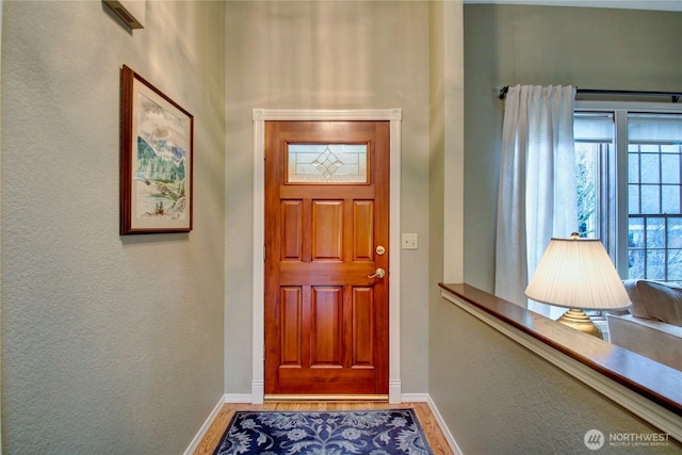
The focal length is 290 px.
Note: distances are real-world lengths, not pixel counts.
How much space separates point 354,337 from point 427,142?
59.7 inches

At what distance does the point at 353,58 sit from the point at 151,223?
68.6 inches

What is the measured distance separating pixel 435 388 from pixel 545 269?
112cm

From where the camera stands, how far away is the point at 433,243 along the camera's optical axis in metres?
1.99

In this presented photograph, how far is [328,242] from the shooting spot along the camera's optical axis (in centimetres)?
209

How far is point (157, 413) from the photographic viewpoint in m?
1.27

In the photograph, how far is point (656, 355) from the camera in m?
1.24

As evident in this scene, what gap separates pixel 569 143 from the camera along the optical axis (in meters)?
2.17

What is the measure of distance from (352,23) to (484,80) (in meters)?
1.12

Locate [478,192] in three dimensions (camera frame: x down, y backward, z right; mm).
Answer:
(-278, -2260, 1089)

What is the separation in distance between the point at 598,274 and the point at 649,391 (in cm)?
75

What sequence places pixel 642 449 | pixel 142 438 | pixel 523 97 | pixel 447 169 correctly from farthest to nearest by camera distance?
pixel 523 97 > pixel 447 169 > pixel 142 438 > pixel 642 449

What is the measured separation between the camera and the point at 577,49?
2.30 metres

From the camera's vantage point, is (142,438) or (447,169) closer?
(142,438)

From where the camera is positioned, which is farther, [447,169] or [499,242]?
[499,242]

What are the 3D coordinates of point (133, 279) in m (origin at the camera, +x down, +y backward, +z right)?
(0.20, -1.12, -0.81)

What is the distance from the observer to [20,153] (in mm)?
728

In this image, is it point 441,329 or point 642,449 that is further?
point 441,329

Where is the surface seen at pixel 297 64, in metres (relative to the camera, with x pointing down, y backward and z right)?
(-1.19, -2.09, -0.32)

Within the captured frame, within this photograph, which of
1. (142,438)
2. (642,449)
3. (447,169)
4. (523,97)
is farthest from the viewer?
(523,97)

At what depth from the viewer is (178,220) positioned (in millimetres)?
1424

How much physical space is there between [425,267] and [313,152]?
1172 mm

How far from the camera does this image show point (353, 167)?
6.88 feet
